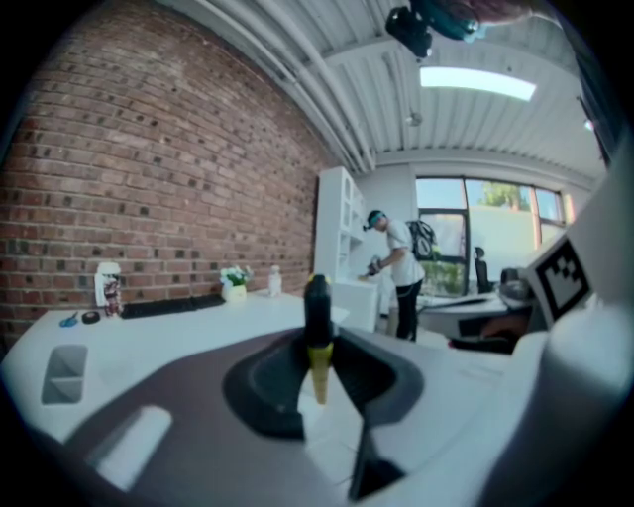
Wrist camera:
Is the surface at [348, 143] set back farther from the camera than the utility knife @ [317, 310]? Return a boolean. True
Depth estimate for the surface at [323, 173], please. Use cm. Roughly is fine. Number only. 143
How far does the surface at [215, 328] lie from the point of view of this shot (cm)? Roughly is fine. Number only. 41
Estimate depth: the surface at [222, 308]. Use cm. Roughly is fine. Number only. 56
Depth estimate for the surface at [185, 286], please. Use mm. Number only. 563
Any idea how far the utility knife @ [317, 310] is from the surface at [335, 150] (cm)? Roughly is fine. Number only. 241
